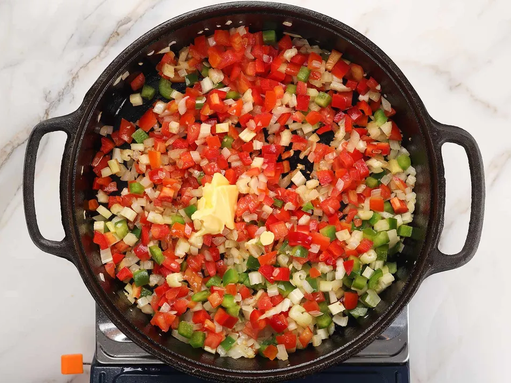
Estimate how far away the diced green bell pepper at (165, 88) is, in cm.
57.0
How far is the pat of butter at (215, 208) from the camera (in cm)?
52.9
